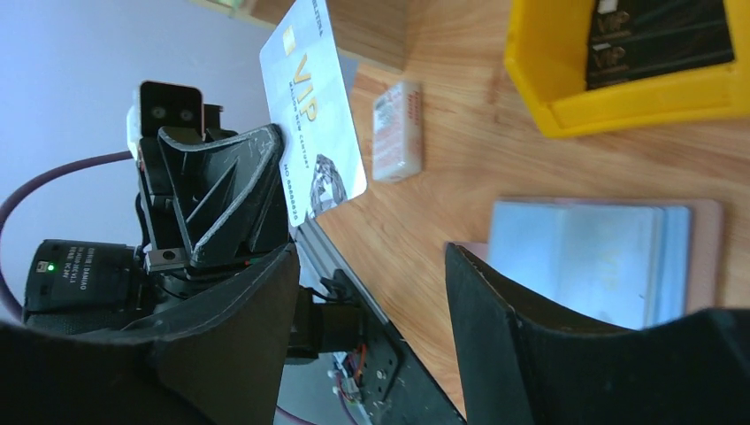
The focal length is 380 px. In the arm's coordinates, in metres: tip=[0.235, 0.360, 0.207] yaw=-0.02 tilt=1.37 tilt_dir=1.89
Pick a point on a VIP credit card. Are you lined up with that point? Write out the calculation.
VIP credit card: pixel (324, 179)
Spot straight below the gripper: (611, 282)
Error right in the picture ≈ 0.009 m (measured parallel to the ground, though from here the point appears left of the landing spot)
Error up in the picture ≈ 0.025 m
Picture right, in the arm's axes = (cos(yaw), sin(yaw)) = (cos(-0.02), sin(-0.02)) = (1.000, -0.020)
Picture up, in the arm's axes = (-sin(yaw), cos(yaw)) = (0.020, 1.000)
Move = error right × picture right + error up × picture up = 0.009 × (1.000, -0.020) + 0.025 × (0.020, 1.000) = (0.009, 0.025) m
New position = tip + move = (0.235, 0.360) + (0.009, 0.025) = (0.244, 0.385) m
Length of the move = √(0.009² + 0.025²) = 0.027 m
Lined up (within 0.02 m)? 0.027 ≥ 0.02, so no
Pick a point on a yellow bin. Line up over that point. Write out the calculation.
Yellow bin: pixel (701, 93)
Spot straight below the gripper: (611, 282)
Error right in the picture ≈ 0.075 m
Error up in the picture ≈ 0.083 m
Picture right, in the arm's axes = (cos(yaw), sin(yaw)) = (cos(-0.02), sin(-0.02)) = (1.000, -0.020)
Picture up, in the arm's axes = (-sin(yaw), cos(yaw)) = (0.020, 1.000)
Move = error right × picture right + error up × picture up = 0.075 × (1.000, -0.020) + 0.083 × (0.020, 1.000) = (0.077, 0.082) m
New position = tip + move = (0.235, 0.360) + (0.077, 0.082) = (0.312, 0.442) m
Length of the move = √(0.077² + 0.082²) = 0.112 m
Already lined up (within 0.02 m)? 0.112 ≥ 0.02, so no
